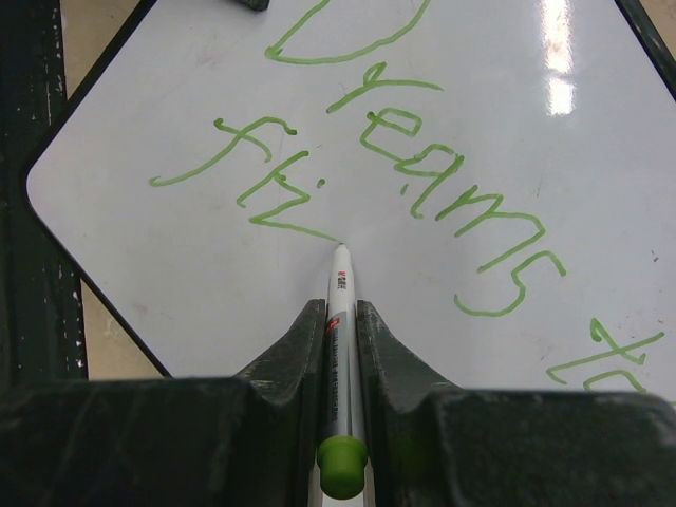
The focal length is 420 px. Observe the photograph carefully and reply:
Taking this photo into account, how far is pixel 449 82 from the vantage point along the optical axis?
15.8 cm

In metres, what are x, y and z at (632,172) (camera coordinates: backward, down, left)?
(-0.155, -0.033, -0.108)

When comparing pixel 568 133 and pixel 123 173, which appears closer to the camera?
pixel 568 133

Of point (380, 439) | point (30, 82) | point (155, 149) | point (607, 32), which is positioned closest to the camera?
point (380, 439)

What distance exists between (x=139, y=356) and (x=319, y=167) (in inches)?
8.26

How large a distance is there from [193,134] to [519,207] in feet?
0.49

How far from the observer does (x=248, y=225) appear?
0.20m

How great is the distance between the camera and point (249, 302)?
217 mm

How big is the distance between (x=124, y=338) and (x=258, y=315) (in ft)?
0.46

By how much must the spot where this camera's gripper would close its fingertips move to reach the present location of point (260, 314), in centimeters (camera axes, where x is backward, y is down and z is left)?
(-6.9, 1.0, 4.4)

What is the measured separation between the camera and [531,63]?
151 mm

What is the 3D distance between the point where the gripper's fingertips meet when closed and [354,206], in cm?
5.3

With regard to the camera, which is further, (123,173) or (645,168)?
(123,173)

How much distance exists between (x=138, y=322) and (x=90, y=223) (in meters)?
0.06

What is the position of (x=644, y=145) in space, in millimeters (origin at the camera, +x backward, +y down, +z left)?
(-152, -43, -110)

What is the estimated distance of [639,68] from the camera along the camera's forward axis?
0.479 ft

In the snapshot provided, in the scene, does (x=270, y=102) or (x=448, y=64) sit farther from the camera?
(x=270, y=102)

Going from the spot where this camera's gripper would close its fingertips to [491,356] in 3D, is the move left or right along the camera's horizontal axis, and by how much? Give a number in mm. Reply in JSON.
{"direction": "right", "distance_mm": 68}

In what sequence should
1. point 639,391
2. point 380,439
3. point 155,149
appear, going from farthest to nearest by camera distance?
point 155,149
point 639,391
point 380,439

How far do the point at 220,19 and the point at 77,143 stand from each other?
109mm

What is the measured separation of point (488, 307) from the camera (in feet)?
0.60

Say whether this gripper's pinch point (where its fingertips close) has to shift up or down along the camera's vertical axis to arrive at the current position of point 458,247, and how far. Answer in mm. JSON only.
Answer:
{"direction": "up", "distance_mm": 23}

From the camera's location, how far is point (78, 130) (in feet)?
0.71

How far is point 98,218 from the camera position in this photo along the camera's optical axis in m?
0.23

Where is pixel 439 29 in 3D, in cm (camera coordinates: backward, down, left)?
(-15.4, -8.6, -3.5)

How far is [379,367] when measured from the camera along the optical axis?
0.285ft
